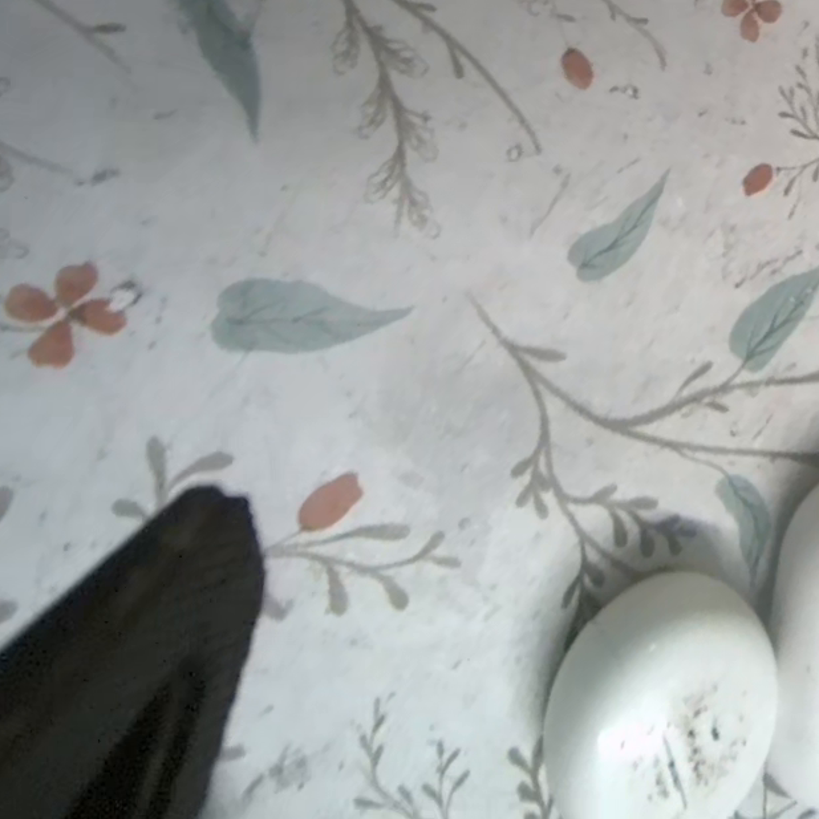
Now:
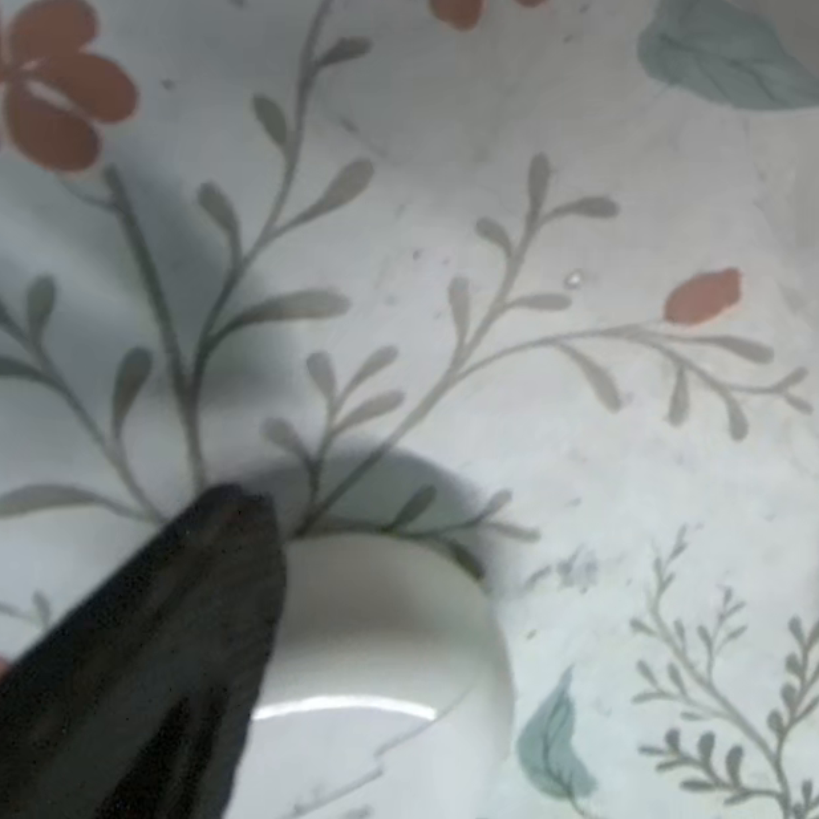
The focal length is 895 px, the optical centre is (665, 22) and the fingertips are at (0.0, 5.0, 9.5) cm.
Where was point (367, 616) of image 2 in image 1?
out of view
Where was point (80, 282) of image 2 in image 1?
out of view
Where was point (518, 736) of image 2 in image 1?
out of view
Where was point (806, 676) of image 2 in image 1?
[543, 800]
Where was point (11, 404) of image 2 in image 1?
out of view
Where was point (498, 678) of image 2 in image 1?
out of view
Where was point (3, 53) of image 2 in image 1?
out of view
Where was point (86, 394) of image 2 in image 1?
out of view
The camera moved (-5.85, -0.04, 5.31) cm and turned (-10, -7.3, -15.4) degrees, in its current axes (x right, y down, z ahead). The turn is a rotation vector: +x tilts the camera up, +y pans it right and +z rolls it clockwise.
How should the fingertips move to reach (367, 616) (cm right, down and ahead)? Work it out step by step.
Same point in image 1: out of view, so can't triangulate
Estimated depth ≈ 10.7 cm
Right of the camera ≈ -3.6 cm
Down from the camera ≈ 6.7 cm
Offset = (right, down, depth) - fingertips = (-3.6, 6.7, 10.7) - (0.0, 5.0, 9.5) = (-3.6, 1.7, 1.2) cm
Between the fingers? no
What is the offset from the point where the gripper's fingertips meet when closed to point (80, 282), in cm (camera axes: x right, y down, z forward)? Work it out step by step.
Same point in image 1: out of view, so can't triangulate
Estimated depth ≈ 9.6 cm
Right of the camera ≈ -6.3 cm
Down from the camera ≈ 2.6 cm
Offset = (right, down, depth) - fingertips = (-6.3, 2.6, 9.6) - (0.0, 5.0, 9.5) = (-6.3, -2.4, 0.1) cm
Between the fingers? no
